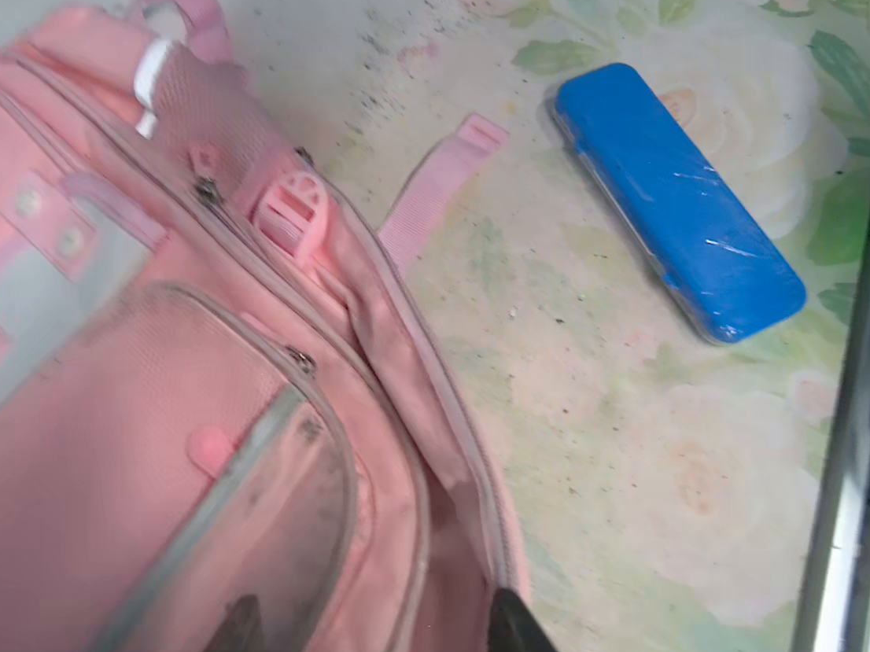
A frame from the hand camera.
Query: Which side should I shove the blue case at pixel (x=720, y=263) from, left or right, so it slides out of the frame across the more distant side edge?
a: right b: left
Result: a
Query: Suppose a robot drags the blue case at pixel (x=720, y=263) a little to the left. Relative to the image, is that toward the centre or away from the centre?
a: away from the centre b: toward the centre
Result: b
